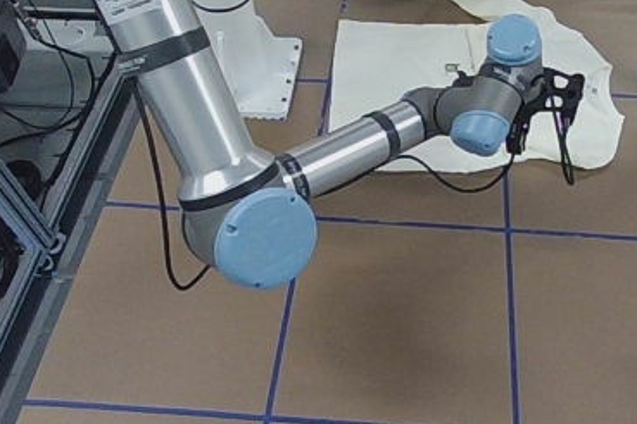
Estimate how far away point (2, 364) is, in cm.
198.3
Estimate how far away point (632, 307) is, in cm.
114.6
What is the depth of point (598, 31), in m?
1.600
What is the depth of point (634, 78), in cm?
150.1
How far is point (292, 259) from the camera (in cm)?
71.6
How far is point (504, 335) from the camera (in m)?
1.113
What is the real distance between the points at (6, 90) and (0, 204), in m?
0.823
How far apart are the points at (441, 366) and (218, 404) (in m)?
0.371
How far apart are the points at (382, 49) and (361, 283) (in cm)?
66.7
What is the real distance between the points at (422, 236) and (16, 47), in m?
2.182
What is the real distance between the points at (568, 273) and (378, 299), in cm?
35.7
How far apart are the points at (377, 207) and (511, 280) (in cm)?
30.2
